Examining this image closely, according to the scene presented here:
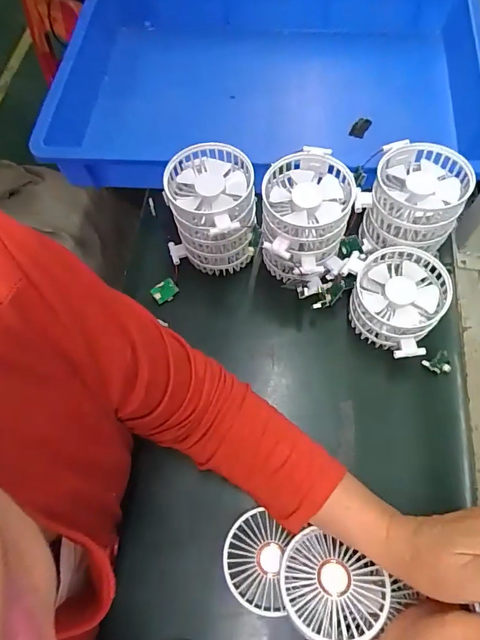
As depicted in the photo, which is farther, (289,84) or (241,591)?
(289,84)

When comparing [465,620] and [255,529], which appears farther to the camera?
[255,529]

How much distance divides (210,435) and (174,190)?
260 millimetres

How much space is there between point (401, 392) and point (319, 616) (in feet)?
0.736

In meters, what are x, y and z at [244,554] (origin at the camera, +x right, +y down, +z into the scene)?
(0.004, 0.217, 0.389)

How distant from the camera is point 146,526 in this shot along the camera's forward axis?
42.9 cm

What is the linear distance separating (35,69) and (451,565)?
195.5 cm

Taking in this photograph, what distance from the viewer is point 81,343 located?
23.1cm

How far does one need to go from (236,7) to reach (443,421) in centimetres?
66.6

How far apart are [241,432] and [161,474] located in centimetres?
13.0

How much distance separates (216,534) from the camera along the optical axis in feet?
1.402

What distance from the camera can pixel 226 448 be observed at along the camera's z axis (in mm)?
380

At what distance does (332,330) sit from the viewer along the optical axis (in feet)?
1.597

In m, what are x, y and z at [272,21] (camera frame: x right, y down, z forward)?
(0.052, -0.475, 0.669)

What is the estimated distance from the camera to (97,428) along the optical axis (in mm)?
273

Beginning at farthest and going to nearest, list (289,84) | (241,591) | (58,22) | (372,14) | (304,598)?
(58,22)
(289,84)
(372,14)
(241,591)
(304,598)

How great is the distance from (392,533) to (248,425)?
140 millimetres

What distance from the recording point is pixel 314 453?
36.9 centimetres

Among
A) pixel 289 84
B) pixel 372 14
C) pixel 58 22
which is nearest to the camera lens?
pixel 372 14

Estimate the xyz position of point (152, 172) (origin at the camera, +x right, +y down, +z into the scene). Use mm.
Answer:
(-109, -185, 525)

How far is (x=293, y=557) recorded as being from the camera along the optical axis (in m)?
0.367

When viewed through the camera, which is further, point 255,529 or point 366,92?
point 366,92

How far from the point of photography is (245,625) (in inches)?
14.87
